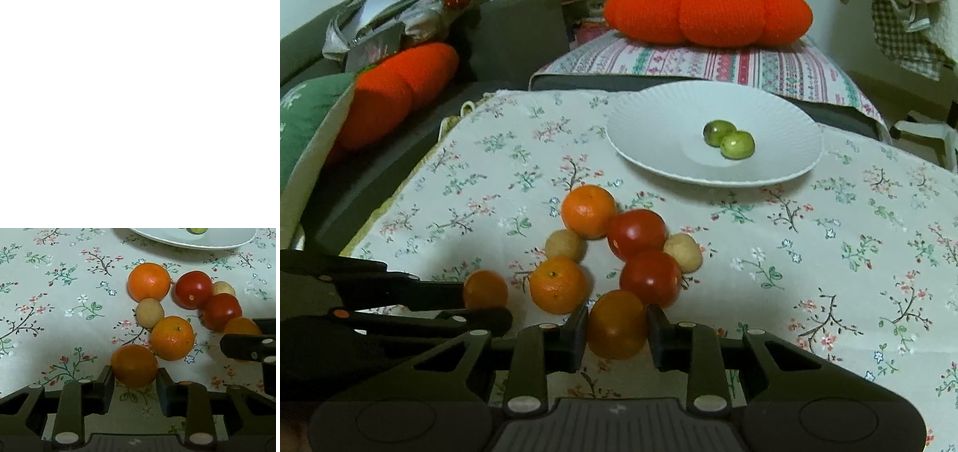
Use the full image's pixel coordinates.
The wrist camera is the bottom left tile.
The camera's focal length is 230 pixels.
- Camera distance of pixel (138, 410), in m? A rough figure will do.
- around 0.17 m
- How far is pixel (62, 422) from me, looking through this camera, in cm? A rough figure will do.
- around 7 cm
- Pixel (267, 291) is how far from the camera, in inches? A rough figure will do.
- around 10 in
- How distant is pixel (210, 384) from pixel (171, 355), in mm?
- around 42 mm
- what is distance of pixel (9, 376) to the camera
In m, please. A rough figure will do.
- around 0.18 m
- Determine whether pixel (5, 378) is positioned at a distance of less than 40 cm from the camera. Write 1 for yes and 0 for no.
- 1
